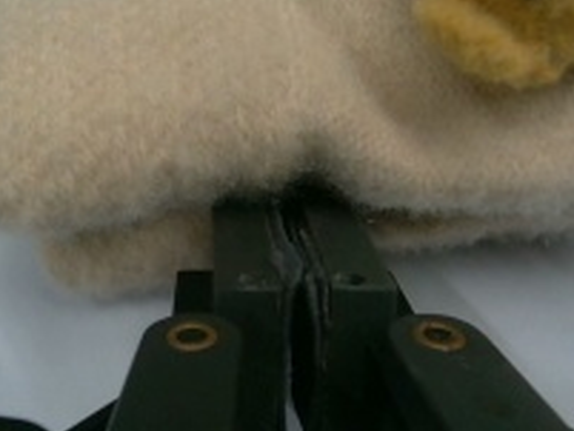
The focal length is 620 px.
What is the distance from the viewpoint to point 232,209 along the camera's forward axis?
0.092 meters

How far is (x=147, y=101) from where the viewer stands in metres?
0.098

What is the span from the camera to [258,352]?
75 mm

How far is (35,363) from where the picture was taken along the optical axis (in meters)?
0.109

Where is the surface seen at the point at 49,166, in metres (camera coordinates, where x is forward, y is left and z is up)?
(0.083, 0.033, 0.007)

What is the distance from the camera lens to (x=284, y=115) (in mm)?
84

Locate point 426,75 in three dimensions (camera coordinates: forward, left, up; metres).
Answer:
(0.090, -0.019, 0.020)

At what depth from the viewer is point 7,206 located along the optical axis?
3.23 inches

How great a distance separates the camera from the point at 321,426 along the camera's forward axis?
77mm

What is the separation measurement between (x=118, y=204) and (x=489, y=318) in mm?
63

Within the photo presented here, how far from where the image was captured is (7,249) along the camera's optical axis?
12.0cm

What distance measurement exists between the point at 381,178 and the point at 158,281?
0.125ft

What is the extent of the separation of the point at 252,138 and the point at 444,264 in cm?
3.8

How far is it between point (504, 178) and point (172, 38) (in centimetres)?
5.2

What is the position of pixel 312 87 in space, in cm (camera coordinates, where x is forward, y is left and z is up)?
(8.5, -0.3, 1.8)

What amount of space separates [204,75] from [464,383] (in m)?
0.060

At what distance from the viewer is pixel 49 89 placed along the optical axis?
88mm

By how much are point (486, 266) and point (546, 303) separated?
0.021m
